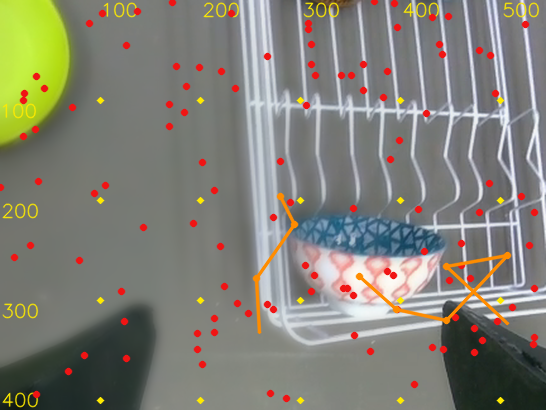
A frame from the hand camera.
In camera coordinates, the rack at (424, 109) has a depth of 47.7 centimetres.
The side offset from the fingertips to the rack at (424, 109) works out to 12.4 centimetres right.
